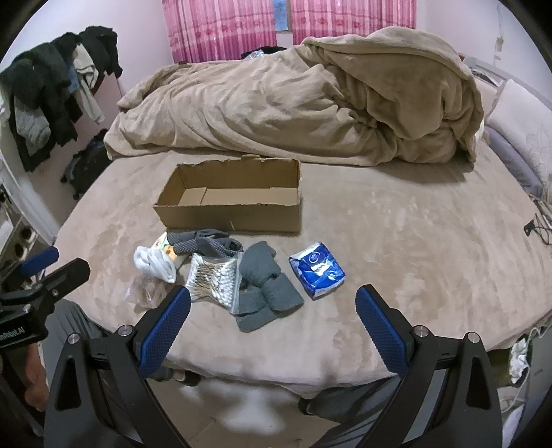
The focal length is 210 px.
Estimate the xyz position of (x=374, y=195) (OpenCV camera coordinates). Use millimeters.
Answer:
(215, -63, 409)

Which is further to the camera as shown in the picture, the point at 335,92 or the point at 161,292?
the point at 335,92

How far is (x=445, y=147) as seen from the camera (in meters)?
0.443

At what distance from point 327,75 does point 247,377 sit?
23.85 inches

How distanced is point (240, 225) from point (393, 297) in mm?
270

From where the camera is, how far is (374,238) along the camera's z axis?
1.109ft

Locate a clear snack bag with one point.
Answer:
(147, 293)

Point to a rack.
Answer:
[52,99]

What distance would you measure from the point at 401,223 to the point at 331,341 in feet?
0.840

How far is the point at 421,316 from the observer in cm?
24.6

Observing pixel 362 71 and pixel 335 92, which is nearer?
pixel 362 71

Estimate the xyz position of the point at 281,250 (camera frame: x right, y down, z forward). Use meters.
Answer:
(0.014, 0.039, 0.336)

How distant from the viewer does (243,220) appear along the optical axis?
0.335 metres

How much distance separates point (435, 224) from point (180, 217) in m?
0.496

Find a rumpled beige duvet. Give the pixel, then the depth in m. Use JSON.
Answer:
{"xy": [304, 103], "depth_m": 0.400}

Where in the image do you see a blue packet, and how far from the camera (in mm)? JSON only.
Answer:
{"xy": [317, 269], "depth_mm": 292}

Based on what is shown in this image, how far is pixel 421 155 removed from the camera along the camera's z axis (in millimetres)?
471

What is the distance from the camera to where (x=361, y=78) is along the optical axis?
0.353 m

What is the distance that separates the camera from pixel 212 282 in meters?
0.276

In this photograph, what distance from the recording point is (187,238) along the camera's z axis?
0.314 metres

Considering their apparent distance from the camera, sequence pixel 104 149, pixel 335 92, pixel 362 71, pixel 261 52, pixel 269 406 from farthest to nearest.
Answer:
pixel 104 149
pixel 261 52
pixel 269 406
pixel 335 92
pixel 362 71

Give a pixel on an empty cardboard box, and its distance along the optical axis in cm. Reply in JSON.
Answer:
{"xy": [231, 216], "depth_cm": 33.0}

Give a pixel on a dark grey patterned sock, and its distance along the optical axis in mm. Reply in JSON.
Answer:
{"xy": [204, 242], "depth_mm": 286}
